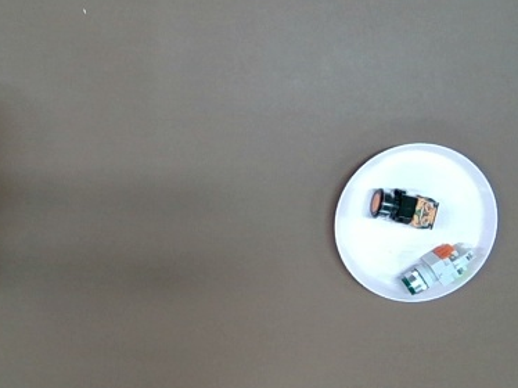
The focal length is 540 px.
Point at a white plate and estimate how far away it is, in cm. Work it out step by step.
Pixel: (377, 247)
Endpoints: (335, 222), (496, 222)
Size in pixels = 496 - 335 = 161 px
Actual size ≈ 18.3 cm
Distance from the camera = focal length * actual size / size in pixels = 540 * 18.3 / 161 = 61.4 cm
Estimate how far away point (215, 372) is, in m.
0.669
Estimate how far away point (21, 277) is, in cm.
65.8
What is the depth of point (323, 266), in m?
0.641
